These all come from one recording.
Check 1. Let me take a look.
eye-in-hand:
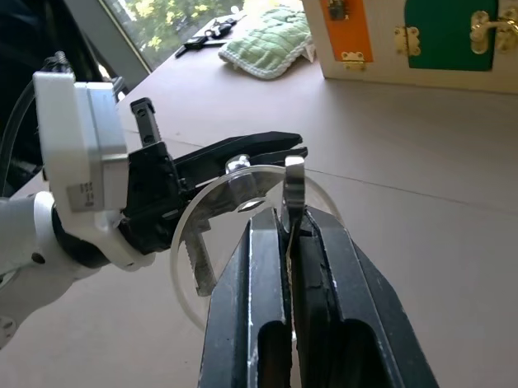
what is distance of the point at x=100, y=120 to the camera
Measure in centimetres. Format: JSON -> {"result_cm": 13.1}
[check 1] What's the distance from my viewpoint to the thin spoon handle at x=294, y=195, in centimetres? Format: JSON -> {"result_cm": 7.2}
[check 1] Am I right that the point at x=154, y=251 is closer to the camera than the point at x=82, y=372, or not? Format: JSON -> {"result": true}
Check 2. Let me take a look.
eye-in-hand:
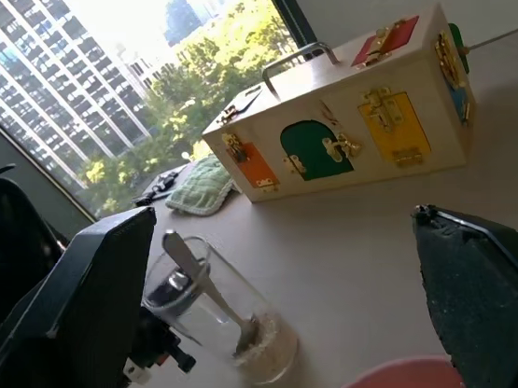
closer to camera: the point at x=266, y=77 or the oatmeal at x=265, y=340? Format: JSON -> {"result": "oatmeal at x=265, y=340"}
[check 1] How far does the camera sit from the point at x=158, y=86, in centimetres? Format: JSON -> {"result_cm": 62.5}
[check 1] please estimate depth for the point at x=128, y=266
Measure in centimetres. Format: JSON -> {"result_cm": 18.7}
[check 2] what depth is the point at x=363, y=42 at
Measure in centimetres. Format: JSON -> {"result_cm": 39.9}
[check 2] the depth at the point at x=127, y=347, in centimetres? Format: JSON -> {"result_cm": 7.8}
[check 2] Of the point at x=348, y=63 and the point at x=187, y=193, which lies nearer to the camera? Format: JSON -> {"result": "point at x=348, y=63"}
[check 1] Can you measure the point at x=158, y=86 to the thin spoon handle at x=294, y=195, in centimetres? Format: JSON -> {"result_cm": 62.6}
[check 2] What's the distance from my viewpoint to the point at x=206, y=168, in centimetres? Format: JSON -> {"result_cm": 68.8}
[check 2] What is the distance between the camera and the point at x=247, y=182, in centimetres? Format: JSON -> {"result_cm": 52.0}
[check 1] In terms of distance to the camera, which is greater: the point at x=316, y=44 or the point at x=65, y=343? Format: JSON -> {"result": "point at x=316, y=44"}
